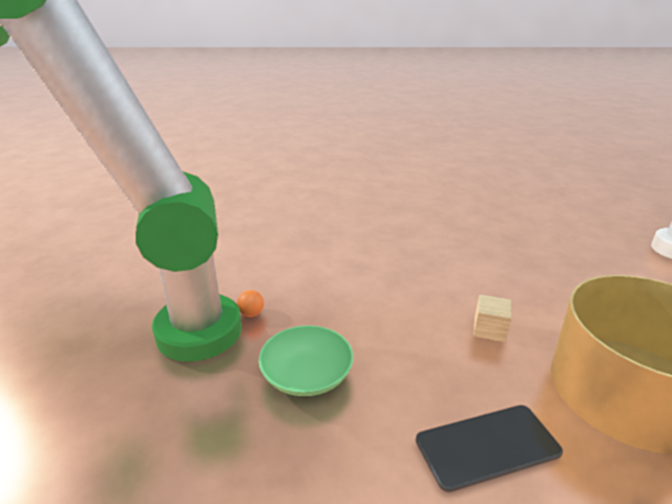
What's the depth to the bowl @ column 306, row 360? A rough figure will do. -> Roughly 65 cm from the viewpoint.
closer one? the cube @ column 492, row 318 / the surface at column 513, row 84 -> It's the cube @ column 492, row 318.
which is nearer, the ball @ column 250, row 302 or the phone @ column 486, row 447 -> The nearer one is the phone.
Which one is closer to the lens, the surface at column 91, row 172 or the surface at column 114, row 164, in this image? -> The surface at column 114, row 164 is nearer the lens.
Camera-to-surface at column 286, row 369 range? A rough figure will do. -> Looks like 64 cm.
Please determine whether the surface at column 320, row 105 is closer to the camera than the surface at column 455, row 435. Write 1 for yes and 0 for no. -> 0
I'd like the distance from the camera to the surface at column 569, row 394. A rough figure will do. -> The depth is 59 cm.
